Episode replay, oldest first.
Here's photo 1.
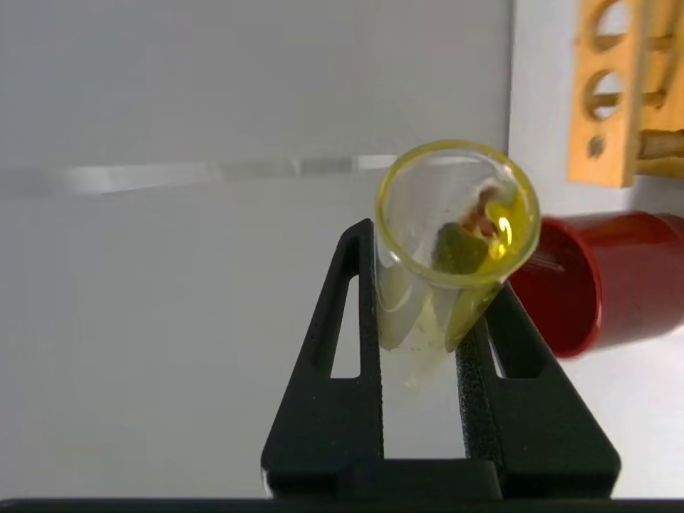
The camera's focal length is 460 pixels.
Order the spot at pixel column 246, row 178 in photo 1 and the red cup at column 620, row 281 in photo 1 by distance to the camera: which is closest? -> The red cup at column 620, row 281 in photo 1
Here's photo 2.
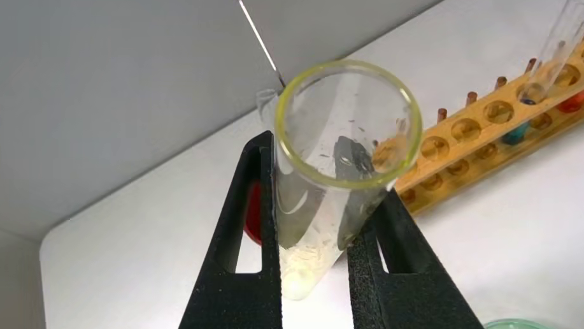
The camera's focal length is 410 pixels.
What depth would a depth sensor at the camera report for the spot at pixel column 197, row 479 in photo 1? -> 45.7 centimeters
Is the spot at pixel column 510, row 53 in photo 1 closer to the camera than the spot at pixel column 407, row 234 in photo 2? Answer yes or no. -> No
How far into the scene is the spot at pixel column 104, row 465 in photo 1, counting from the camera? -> 43.0 centimeters
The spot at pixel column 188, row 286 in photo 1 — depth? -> 40.3 centimeters
